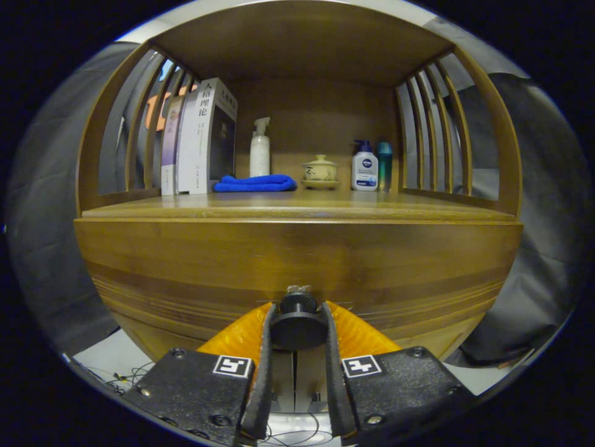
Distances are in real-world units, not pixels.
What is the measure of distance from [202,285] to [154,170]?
30.1 cm

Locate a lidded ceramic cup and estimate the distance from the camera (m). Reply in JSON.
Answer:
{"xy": [320, 171], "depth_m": 0.396}

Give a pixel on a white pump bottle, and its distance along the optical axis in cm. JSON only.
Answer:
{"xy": [364, 166], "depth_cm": 43.3}

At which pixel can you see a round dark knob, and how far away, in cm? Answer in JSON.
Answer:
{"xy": [297, 321], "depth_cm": 10.1}

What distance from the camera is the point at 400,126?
414 millimetres

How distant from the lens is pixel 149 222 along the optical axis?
127 mm

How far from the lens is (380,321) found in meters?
0.143

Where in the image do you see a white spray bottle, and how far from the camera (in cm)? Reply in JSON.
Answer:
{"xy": [260, 149], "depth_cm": 41.8}

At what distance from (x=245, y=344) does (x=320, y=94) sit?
22.82 inches

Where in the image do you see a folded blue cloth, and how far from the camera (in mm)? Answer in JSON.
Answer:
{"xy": [255, 183], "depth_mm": 336}

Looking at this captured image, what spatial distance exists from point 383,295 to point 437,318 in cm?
9.0

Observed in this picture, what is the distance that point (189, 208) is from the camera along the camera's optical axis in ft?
0.448

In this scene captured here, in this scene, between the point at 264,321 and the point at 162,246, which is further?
the point at 162,246

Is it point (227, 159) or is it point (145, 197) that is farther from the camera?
point (227, 159)

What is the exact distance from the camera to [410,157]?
407 mm

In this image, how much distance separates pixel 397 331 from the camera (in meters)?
0.146

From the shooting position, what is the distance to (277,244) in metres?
0.130

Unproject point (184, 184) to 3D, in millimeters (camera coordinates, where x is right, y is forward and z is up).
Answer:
(-206, 316, 81)

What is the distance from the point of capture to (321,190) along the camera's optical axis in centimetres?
40.6

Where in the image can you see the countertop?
[297,204]

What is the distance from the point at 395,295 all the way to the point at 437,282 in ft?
0.145

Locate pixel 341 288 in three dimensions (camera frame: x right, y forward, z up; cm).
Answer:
(3.2, 13.5, -5.4)

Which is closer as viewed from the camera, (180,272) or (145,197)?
(180,272)
